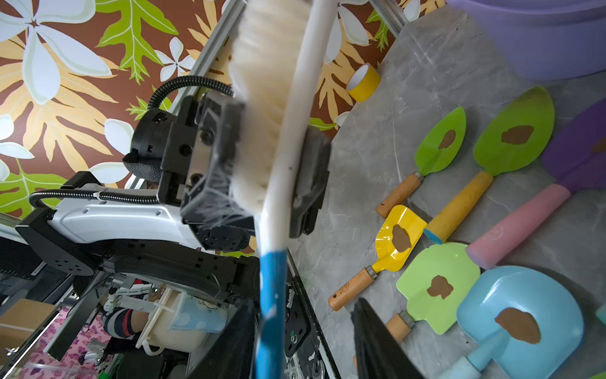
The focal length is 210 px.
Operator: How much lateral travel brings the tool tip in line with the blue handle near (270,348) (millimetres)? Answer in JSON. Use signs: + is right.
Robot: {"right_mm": -11}
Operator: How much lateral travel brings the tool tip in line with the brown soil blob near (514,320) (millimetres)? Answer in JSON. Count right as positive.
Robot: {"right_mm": 196}
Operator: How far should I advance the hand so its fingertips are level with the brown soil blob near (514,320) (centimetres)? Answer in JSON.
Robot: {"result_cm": 6.4}
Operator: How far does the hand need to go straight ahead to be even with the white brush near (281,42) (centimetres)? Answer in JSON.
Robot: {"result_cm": 2.4}
